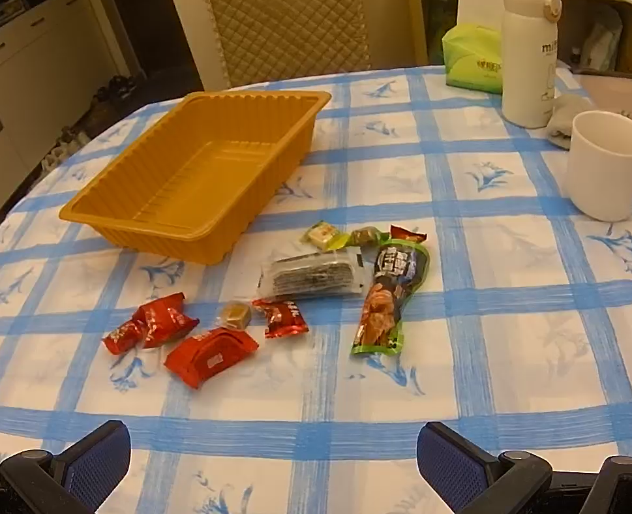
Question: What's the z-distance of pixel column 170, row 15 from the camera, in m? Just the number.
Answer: 2.906

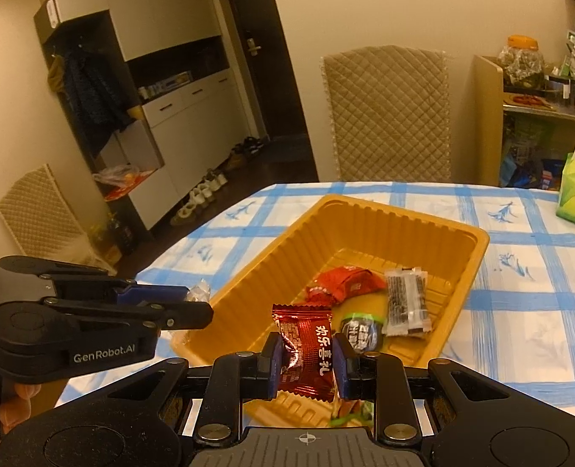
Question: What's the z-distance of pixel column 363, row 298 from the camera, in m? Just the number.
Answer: 0.341

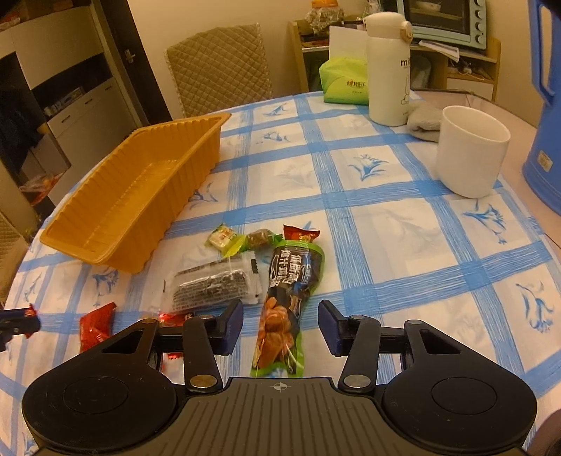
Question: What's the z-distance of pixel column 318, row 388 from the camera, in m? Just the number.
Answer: 0.055

